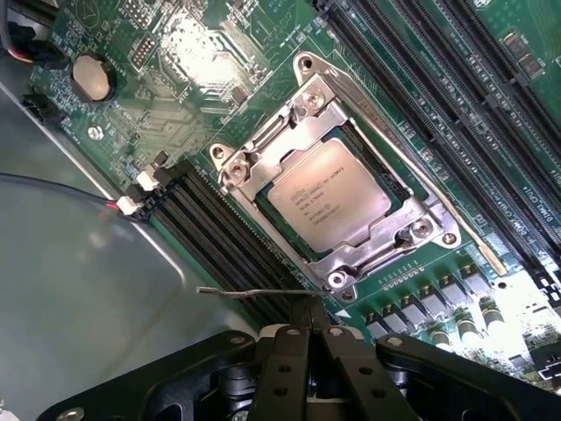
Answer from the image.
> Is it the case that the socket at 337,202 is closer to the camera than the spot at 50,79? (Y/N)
Y.
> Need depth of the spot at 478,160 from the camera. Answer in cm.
13.2cm.
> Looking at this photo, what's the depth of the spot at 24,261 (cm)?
14.0cm.
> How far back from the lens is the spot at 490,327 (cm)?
15.4cm.
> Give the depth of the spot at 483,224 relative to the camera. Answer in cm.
14.3cm.
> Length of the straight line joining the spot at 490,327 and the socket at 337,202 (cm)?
9.0cm.
